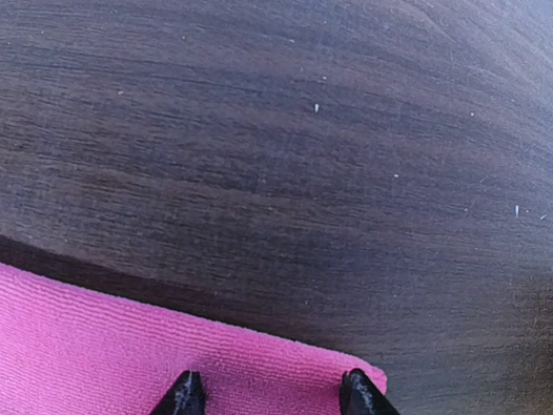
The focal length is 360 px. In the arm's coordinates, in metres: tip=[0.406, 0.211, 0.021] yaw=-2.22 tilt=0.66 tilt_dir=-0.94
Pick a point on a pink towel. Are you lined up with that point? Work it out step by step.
Pink towel: at (41, 364)
Going straight down, the gripper lands at: (270, 383)
Gap right in the image ≈ -0.068 m
Gap up in the image ≈ 0.004 m
Image right, in the arm's axes = (cos(yaw), sin(yaw)) = (cos(-2.22), sin(-2.22)) = (-0.605, -0.797)
Image up, in the arm's axes = (-sin(yaw), cos(yaw)) = (0.797, -0.605)
Move = gap right · image right + gap up · image up = -0.068 · (-0.605, -0.797) + 0.004 · (0.797, -0.605) = (0.044, 0.052) m
Target = tip + move = (0.406, 0.211) + (0.044, 0.052) = (0.450, 0.263) m
Length of the move = √(0.044² + 0.052²) = 0.068 m
Lined up (within 0.02 m)? 0.068 ≥ 0.02, so no
